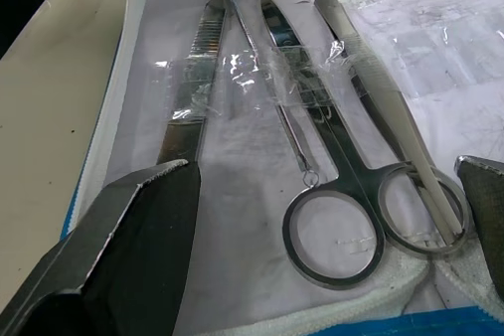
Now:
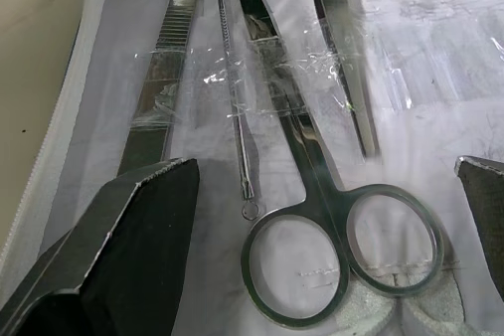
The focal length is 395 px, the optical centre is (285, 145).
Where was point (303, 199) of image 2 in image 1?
[336, 177]
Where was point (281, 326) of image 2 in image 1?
[323, 287]
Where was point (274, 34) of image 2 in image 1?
[297, 43]
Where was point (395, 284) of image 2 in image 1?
[427, 247]
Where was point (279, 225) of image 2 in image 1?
[314, 200]
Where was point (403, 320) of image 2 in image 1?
[436, 281]
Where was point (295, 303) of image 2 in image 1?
[335, 267]
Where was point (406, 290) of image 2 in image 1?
[437, 252]
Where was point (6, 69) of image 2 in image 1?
[54, 79]
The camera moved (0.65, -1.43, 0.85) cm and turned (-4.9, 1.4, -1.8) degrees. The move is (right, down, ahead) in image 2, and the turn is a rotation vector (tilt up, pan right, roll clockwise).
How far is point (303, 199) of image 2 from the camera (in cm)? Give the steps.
Same point in image 1: (336, 177)
Lens distortion: small
Without the rotation = (336, 177) rotated by (4.9, -1.4, 1.8) degrees = (326, 145)
Disparity in y = 145 - 199 = -54 px
Pixels from centre = 145 - 145 = 0 px
Depth = (focal length × move down - pixels from centre × move ahead) / disparity = (395 × (-1.43) - 0 × 0.85) / (-54) = (-564.85 - 0) / (-54) = -564.85 / (-54) = 10.5 cm
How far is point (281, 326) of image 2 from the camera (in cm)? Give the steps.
Same point in image 1: (323, 287)
Lens distortion: small
Without the rotation = (323, 287) rotated by (4.9, -1.4, 1.8) degrees = (309, 251)
Disparity in y = 251 - 326 = -75 px
Pixels from centre = 251 - 145 = 106 px
Depth = (focal length × move down - pixels from centre × move ahead) / disparity = (395 × (-1.43) - 106 × 0.85) / (-75) = (-564.85 - 90.1) / (-75) = -654.95 / (-75) = 8.7 cm
